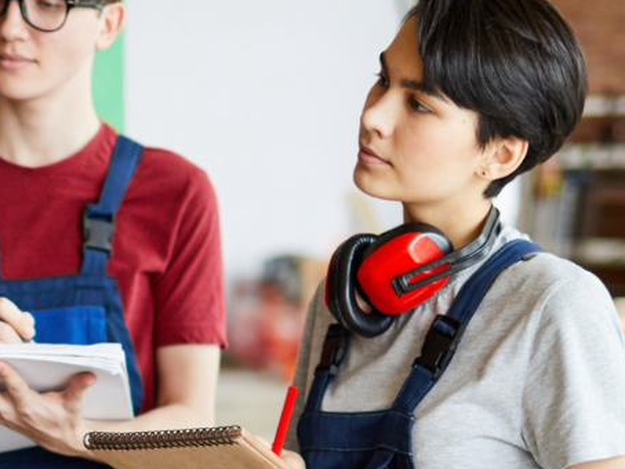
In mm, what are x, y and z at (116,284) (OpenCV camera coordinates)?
(-286, 73, 2254)

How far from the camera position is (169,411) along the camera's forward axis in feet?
7.33

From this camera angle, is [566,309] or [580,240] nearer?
[566,309]

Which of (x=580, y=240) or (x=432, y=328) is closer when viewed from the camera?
(x=432, y=328)

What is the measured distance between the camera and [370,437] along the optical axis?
1.88m

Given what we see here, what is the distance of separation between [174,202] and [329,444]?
0.54 m

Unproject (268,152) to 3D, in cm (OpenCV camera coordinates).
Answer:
(-40, -72, 1377)

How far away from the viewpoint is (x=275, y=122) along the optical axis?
13.9 meters

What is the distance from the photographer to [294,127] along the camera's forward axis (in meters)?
14.1

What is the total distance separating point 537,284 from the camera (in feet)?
5.96

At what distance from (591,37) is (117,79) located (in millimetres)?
11802

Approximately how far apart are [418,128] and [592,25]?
1328 cm

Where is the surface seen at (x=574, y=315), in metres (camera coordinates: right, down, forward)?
(0.29, 0.09, 1.77)

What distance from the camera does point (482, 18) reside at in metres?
1.88

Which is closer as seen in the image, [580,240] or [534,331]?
[534,331]

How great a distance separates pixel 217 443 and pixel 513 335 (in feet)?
1.41

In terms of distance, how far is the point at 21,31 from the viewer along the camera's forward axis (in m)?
2.21

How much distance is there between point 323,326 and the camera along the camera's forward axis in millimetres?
2154

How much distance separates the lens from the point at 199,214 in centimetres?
232

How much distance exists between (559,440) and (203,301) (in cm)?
73

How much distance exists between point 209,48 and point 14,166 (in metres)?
10.8
